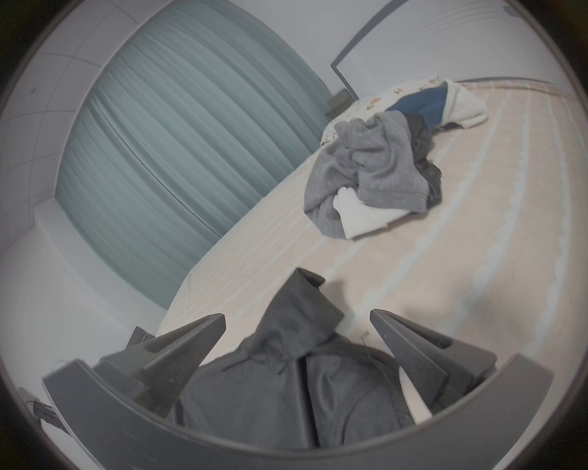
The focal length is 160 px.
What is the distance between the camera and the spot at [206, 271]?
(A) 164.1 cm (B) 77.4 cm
B
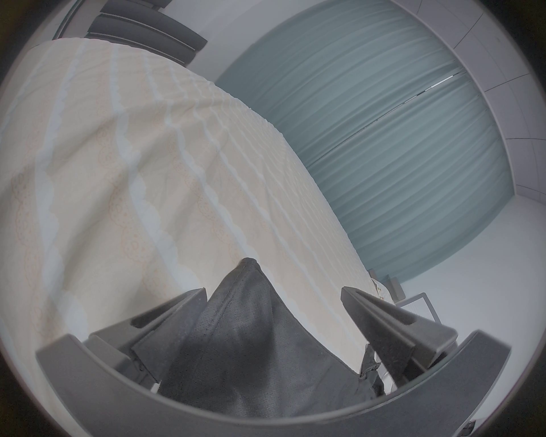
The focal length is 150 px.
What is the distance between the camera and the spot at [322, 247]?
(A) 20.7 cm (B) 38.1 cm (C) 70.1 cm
B
